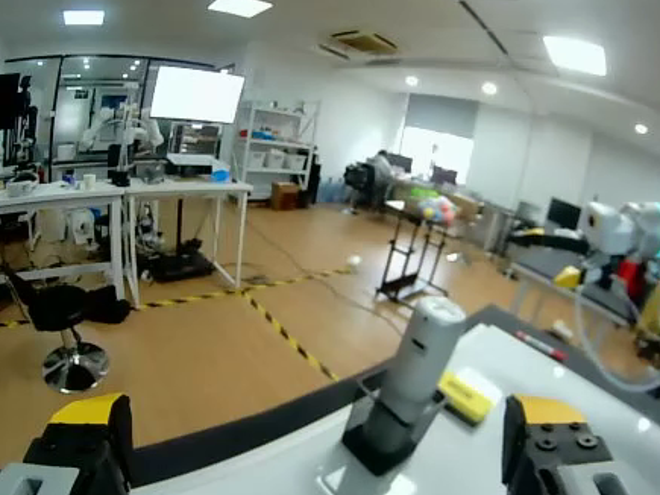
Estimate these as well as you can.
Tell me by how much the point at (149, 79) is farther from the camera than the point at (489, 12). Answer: The depth offset of the point at (149, 79) relative to the point at (489, 12) is 2.2 m.
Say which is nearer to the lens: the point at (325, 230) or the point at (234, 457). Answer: Of the point at (325, 230) and the point at (234, 457), the lower depth value goes to the point at (234, 457).
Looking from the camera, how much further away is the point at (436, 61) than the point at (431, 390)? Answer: The distance from the camera to the point at (436, 61) minus the distance to the point at (431, 390) comes out to 3.5 m.
